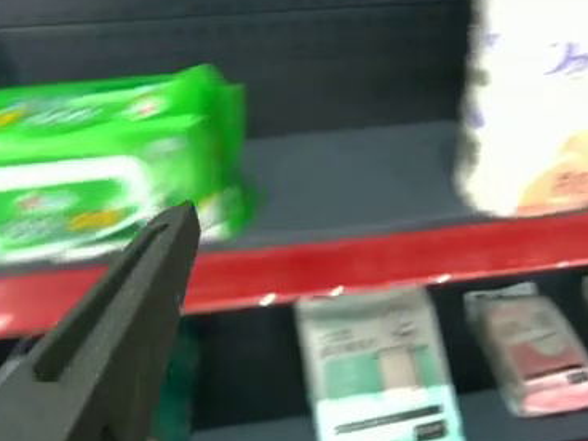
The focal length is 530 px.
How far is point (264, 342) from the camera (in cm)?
77.4
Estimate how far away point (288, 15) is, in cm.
53.9
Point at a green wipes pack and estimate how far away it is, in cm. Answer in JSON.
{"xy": [32, 173], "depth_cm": 28.5}
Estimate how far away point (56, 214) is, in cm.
30.6
